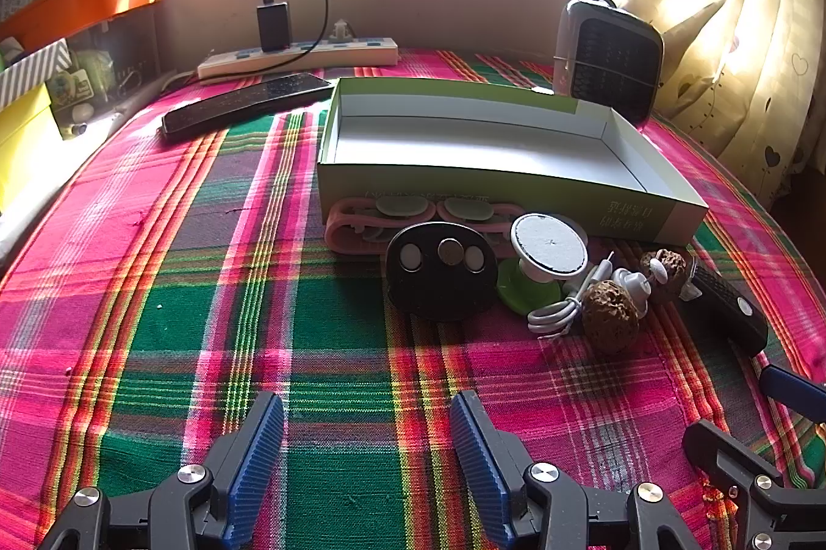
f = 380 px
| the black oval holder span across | 4.5 cm. |
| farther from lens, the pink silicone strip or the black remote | The black remote. |
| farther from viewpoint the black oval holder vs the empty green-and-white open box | The empty green-and-white open box. |
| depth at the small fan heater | 24.4 cm. |
